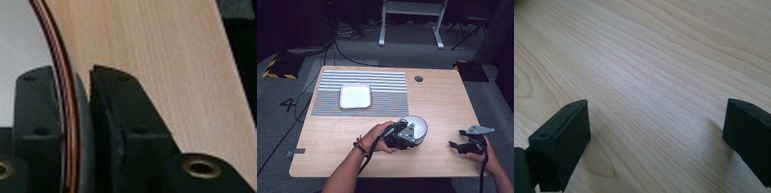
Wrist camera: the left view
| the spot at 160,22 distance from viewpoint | 25 centimeters |
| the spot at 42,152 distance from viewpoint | 8 centimeters |
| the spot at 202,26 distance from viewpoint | 25 centimeters |
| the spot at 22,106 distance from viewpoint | 9 centimeters |
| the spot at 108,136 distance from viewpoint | 9 centimeters |
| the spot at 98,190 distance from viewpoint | 9 centimeters |
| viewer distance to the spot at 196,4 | 26 centimeters |
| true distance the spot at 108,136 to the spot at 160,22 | 17 centimeters |
